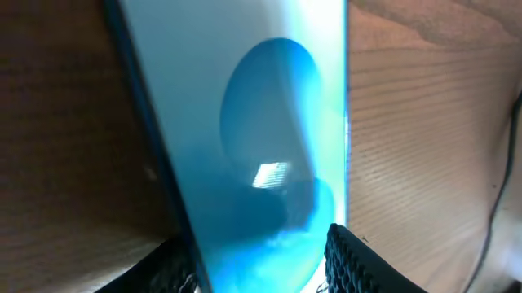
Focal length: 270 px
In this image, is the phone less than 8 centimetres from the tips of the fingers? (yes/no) yes
